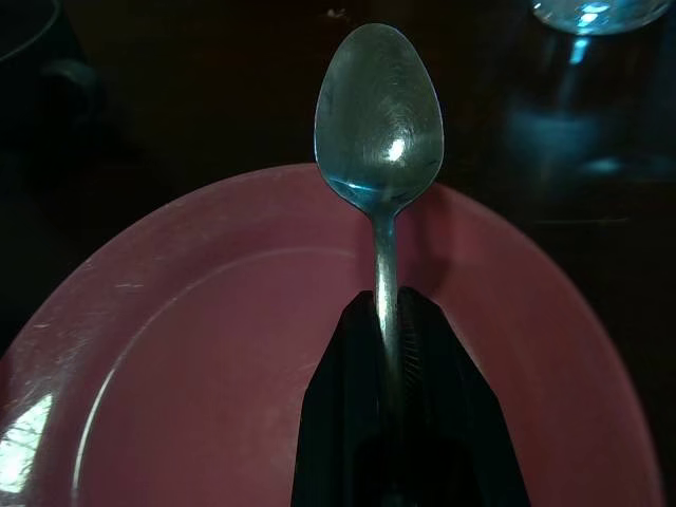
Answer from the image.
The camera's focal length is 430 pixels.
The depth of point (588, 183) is 19.4 centimeters.
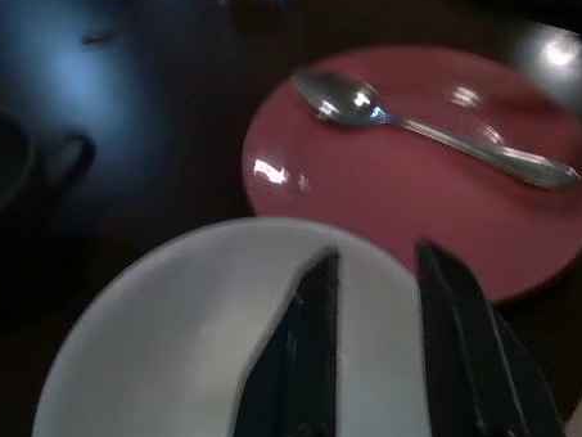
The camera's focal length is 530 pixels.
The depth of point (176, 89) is 40.2 centimeters.
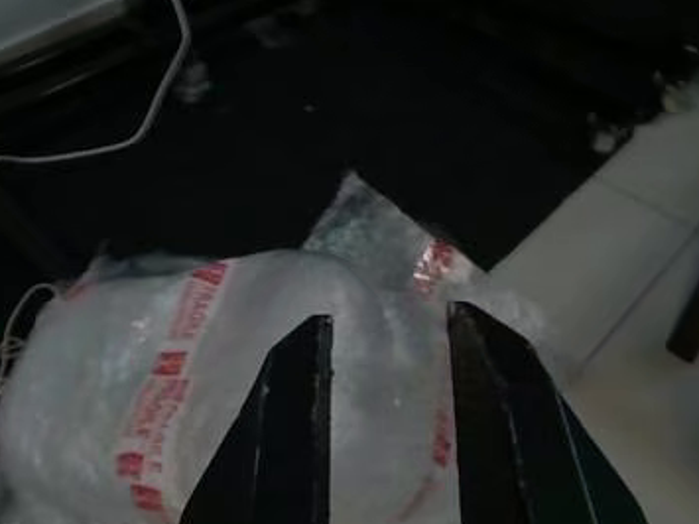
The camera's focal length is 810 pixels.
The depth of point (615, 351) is 105.9 centimeters.
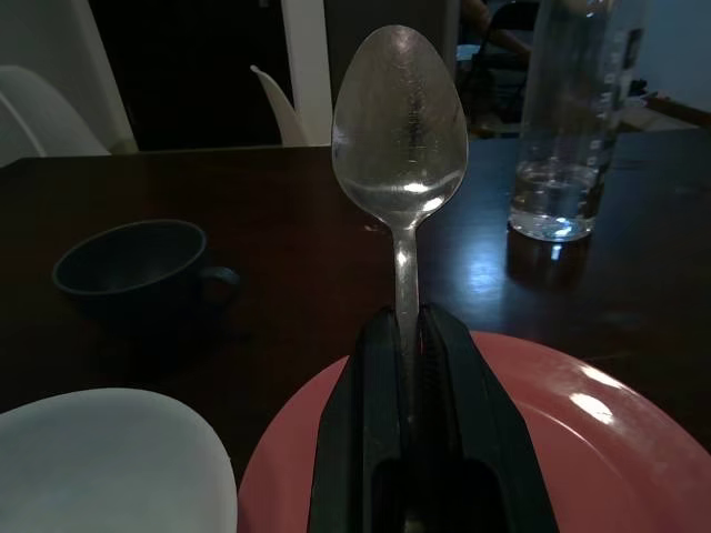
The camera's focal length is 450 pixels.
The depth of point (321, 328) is 31.2 centimeters.
